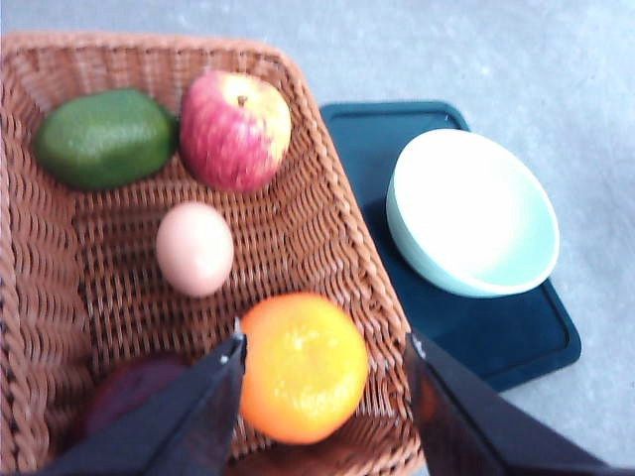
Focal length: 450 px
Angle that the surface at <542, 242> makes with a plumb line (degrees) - 22°
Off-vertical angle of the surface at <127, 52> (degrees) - 21°
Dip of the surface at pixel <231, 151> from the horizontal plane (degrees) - 67°
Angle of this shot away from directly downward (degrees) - 33°
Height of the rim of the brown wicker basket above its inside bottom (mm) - 55 mm
